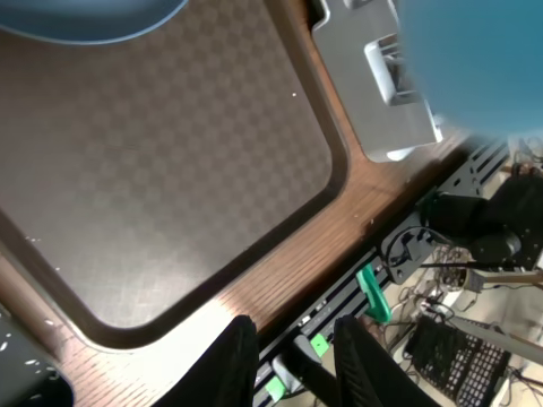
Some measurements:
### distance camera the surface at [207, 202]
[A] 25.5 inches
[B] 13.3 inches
B

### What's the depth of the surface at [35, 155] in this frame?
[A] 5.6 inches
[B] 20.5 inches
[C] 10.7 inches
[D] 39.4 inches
C

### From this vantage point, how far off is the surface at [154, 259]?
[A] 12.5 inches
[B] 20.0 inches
A

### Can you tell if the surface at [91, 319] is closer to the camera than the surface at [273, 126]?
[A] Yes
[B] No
A

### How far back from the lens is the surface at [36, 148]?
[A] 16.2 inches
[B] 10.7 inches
B

